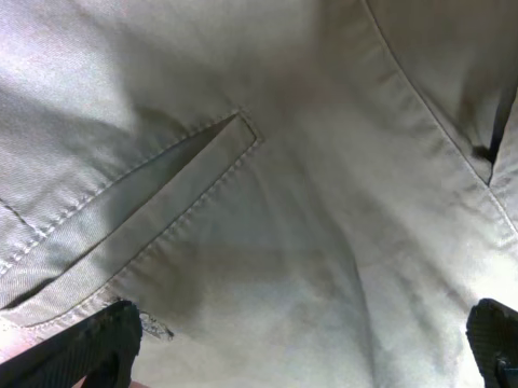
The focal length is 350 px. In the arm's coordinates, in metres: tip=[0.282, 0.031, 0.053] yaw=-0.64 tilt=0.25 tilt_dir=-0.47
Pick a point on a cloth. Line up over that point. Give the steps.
Cloth: pixel (301, 170)
Going straight down, the gripper lands at: (266, 209)
Gap right in the picture ≈ 0.015 m
Gap up in the picture ≈ 0.018 m
Picture right, in the arm's axes = (cos(yaw), sin(yaw)) = (cos(-0.64), sin(-0.64)) = (0.802, -0.597)
Picture up, in the arm's axes = (-sin(yaw), cos(yaw)) = (0.597, 0.802)
Move = gap right * picture right + gap up * picture up = 0.015 * (0.802, -0.597) + 0.018 * (0.597, 0.802) = (0.023, 0.005) m
Goal = tip + move = (0.282, 0.031) + (0.023, 0.005) = (0.305, 0.036) m
Length of the move = sqrt(0.023^2 + 0.005^2) = 0.024 m
Already lined up (within 0.02 m)? 0.024 >= 0.02, so no
